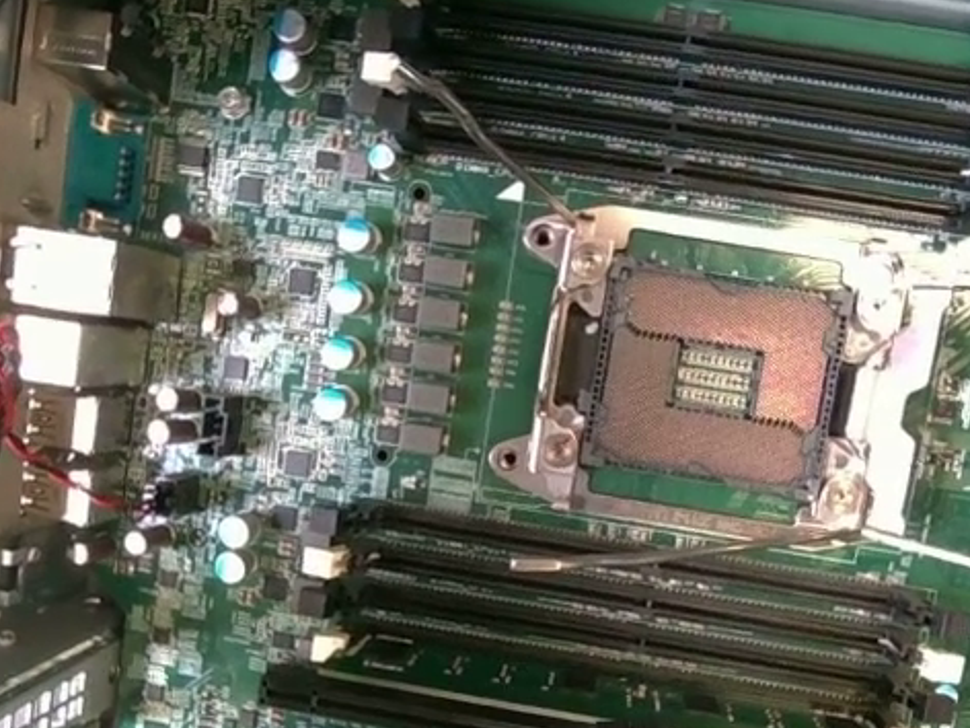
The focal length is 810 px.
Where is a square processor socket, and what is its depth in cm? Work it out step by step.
Pixel: (716, 373)
Edges: (598, 363), (832, 394)
Size in the image = sqrt((832 - 598)**2 + (394 - 363)**2) = 236 px
Actual size ~ 5.8 cm
Depth = focal length * actual size / size in the image = 810 * 5.8 / 236 = 19.9 cm
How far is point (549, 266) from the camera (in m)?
0.202
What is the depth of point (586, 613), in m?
0.207
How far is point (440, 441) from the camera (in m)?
0.202
